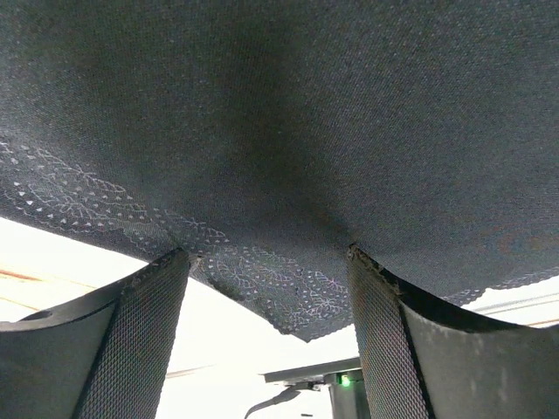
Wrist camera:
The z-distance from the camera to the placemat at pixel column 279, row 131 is 0.09 meters.
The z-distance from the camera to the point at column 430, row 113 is 0.09 meters.
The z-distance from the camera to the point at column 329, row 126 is 0.09 meters.
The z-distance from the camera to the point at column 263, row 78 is 0.08 meters.
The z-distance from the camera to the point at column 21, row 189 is 0.10 meters.
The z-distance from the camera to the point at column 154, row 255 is 0.14 meters.
